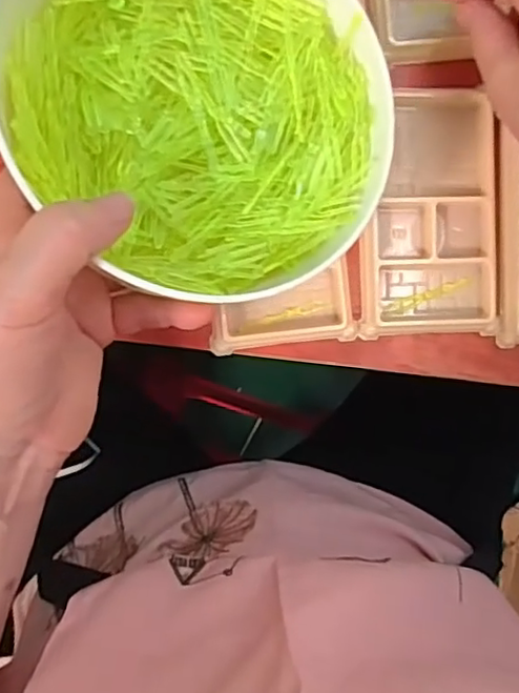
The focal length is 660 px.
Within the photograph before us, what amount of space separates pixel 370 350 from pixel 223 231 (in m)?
0.123

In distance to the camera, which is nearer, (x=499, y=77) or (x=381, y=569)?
(x=499, y=77)

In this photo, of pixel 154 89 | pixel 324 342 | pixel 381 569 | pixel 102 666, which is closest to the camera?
pixel 102 666

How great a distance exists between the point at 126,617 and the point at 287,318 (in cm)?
17.3

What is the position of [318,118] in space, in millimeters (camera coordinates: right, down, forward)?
(27, -103, 295)

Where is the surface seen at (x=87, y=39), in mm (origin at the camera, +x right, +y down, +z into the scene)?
(-72, -129, 279)

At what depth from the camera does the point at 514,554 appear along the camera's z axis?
103.5 cm

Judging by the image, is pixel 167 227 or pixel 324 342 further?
pixel 324 342

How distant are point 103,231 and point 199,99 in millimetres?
87

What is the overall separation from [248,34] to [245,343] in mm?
153

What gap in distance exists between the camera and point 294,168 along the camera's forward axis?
29.4 cm

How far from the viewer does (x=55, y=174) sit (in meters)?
0.273

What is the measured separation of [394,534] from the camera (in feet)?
1.299

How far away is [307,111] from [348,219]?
52mm

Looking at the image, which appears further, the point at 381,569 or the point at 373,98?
the point at 381,569

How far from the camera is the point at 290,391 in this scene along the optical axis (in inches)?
41.62

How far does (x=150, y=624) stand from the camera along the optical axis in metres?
0.285

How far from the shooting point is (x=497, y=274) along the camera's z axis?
370mm

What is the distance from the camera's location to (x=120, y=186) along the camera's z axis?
28.1cm

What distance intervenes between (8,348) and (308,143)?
15.5 centimetres

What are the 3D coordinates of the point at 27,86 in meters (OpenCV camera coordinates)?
(-0.092, -0.104, 0.268)

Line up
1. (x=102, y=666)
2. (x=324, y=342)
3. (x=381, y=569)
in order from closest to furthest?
(x=102, y=666), (x=381, y=569), (x=324, y=342)

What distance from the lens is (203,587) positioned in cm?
30.9
